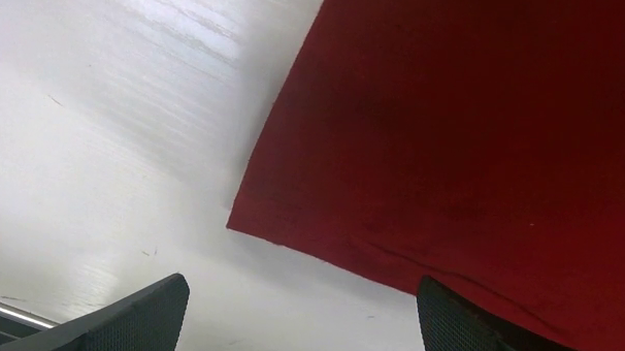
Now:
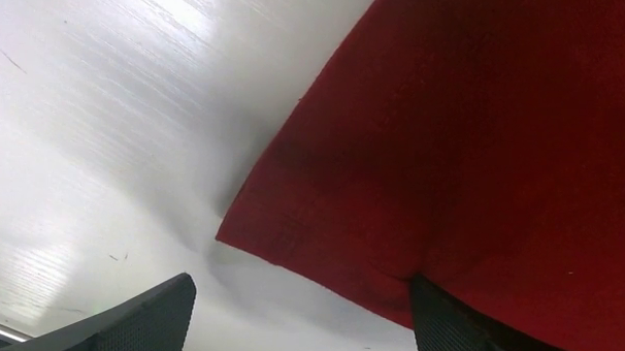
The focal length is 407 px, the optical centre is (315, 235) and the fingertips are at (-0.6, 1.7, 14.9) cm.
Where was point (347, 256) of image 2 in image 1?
[338, 230]
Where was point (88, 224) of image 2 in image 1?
[121, 226]
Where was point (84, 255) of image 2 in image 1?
[121, 254]
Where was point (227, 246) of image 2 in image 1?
[237, 231]
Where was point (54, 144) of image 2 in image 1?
[90, 161]
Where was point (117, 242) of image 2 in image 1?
[147, 238]
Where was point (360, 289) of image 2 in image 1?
[356, 259]
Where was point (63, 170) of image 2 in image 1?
[99, 182]
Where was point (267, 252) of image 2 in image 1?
[270, 233]
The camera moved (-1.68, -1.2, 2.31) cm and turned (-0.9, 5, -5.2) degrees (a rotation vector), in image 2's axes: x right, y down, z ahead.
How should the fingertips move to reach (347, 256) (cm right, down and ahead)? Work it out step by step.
Match in image 1: (338, 230)
Lens distortion: small
With the camera's turn undone = (338, 230) rotated by (0.9, -5, 5.2) degrees = (303, 224)
Shift in x = 303 − 347 = -44 px
Pixels from centre = 303 − 315 = -12 px
Depth = (focal length × move right − pixels from centre × move ahead) ÷ shift = (407 × (-1.68) − (-12) × 2.31) ÷ (-44) = (-683.76 − (-27.72)) ÷ (-44) = -656.04 ÷ (-44) = 14.9 cm
Right of the camera = (x − centre x) × depth ÷ focal length = (347 − 315) × 14.9 ÷ 407 = 1.2 cm
Down from the camera = (y − centre y) × depth ÷ focal length = (256 − 235) × 14.9 ÷ 407 = 0.8 cm
Offset = (right, down, depth) − fingertips = (1.2, 0.8, 14.9) − (-0.6, 1.7, 14.9) = (1.8, -0.9, 0.0) cm
Between the fingers? maybe
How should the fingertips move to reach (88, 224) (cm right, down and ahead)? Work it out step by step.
Match in image 1: (121, 226)
Lens distortion: small
With the camera's turn undone = (121, 226) rotated by (0.9, -5, 5.2) degrees = (77, 199)
Shift in y = 199 − 224 = -25 px
Pixels from centre = 199 − 235 = -36 px
Depth = (focal length × move down − pixels from centre × move ahead) ÷ shift = (407 × (-1.2) − (-36) × 2.31) ÷ (-25) = (-488.4 − (-83.16)) ÷ (-25) = -405.24 ÷ (-25) = 16.2 cm
Right of the camera ≈ -9.2 cm
Down from the camera ≈ -0.4 cm
Offset = (right, down, depth) − fingertips = (-9.2, -0.4, 16.2) − (-0.6, 1.7, 14.9) = (-8.6, -2.1, 1.3) cm
Between the fingers? no
